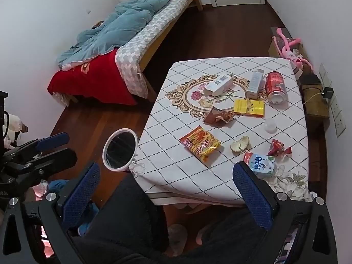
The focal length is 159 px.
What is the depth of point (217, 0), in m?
1.95
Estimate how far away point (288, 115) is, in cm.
38.0
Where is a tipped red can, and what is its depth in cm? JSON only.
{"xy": [276, 87], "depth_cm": 38.8}
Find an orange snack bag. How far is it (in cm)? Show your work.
Pixel: (200, 143)
Endpoints: (190, 153), (209, 132)
Size in pixels = sqrt((209 - 190)**2 + (153 - 132)**2) = 28 px
Real size ~ 8.1 cm
Depth = focal length * real size / size in pixels = 159 * 8.1 / 28 = 46.0 cm
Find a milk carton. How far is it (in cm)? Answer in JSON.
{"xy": [262, 164], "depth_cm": 32.0}
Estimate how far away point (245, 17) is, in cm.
155.9
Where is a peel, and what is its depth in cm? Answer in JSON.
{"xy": [240, 143], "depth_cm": 40.1}
